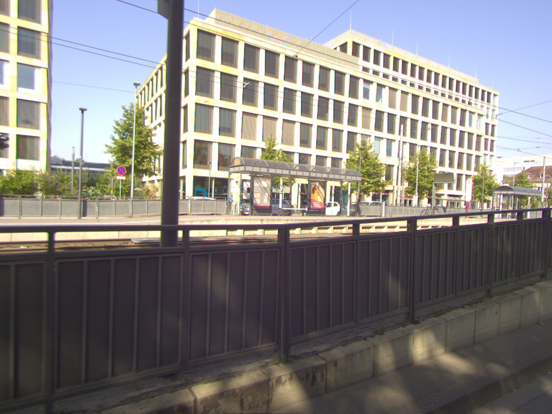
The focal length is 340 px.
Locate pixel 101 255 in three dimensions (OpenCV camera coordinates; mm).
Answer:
(-4071, 1089, 7755)

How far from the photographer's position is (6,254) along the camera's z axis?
7726 millimetres

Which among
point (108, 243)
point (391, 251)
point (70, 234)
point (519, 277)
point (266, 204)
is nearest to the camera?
point (391, 251)

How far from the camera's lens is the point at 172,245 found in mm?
10160

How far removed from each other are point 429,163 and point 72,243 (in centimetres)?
4744

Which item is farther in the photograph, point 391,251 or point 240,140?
point 240,140

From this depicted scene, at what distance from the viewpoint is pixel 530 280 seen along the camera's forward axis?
4557mm

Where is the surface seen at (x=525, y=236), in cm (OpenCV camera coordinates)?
(327, 38, 460)

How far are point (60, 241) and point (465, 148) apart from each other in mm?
68842

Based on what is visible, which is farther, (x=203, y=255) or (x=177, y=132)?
(x=177, y=132)

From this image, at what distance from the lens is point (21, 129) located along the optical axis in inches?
1418

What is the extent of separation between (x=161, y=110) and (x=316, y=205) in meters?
20.1

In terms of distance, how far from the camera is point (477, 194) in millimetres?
54591

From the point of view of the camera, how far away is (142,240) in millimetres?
10612

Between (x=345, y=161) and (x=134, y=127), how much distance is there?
23260 mm

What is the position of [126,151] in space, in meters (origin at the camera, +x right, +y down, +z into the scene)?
(-11.10, -3.93, 24.75)

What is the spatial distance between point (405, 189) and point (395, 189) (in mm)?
3529

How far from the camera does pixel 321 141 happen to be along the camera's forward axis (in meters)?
45.4

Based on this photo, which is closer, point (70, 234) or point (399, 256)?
point (399, 256)

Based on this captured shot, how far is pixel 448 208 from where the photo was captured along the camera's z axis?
99.1 feet

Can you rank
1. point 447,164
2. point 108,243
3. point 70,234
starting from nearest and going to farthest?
point 108,243 → point 70,234 → point 447,164

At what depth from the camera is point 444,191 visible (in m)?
61.1

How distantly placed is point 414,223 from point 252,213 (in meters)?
10.0
